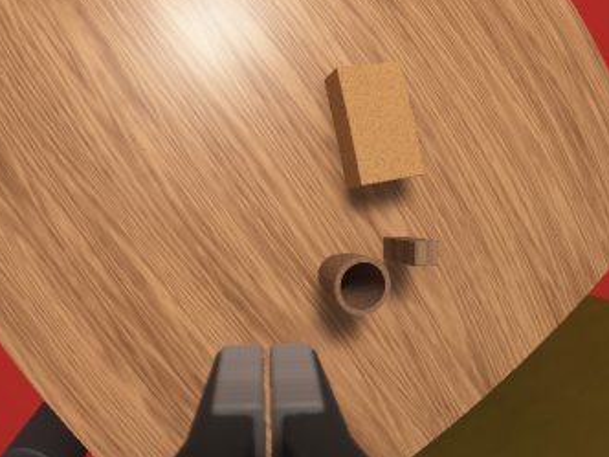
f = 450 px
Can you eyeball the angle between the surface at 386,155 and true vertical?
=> ~90°
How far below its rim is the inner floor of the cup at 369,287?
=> ~7 cm
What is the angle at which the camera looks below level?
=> ~77°
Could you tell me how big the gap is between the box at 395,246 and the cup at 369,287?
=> ~3 cm
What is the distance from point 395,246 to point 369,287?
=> ~5 cm
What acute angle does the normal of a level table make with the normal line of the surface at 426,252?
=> ~1°
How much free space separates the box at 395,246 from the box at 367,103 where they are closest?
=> ~6 cm
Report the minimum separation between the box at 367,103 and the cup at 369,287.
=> ~6 cm
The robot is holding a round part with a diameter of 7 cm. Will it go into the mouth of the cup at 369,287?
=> no
